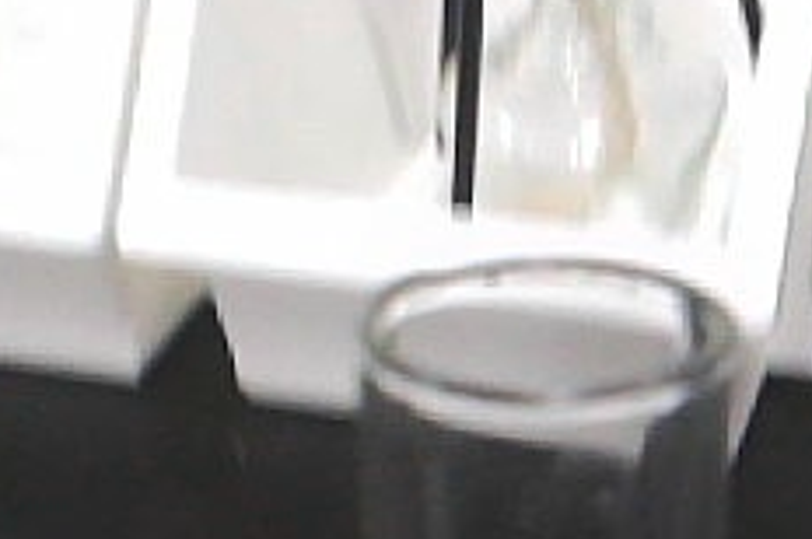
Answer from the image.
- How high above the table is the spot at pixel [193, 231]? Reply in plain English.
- It's 6.0 cm up.
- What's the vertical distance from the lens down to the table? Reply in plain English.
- The camera is at 25.5 cm.
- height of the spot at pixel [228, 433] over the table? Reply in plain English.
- Its height is 0.0 cm.
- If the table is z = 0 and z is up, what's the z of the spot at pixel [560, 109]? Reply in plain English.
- It's 5.4 cm up.
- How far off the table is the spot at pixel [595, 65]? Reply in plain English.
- It's 6.1 cm up.
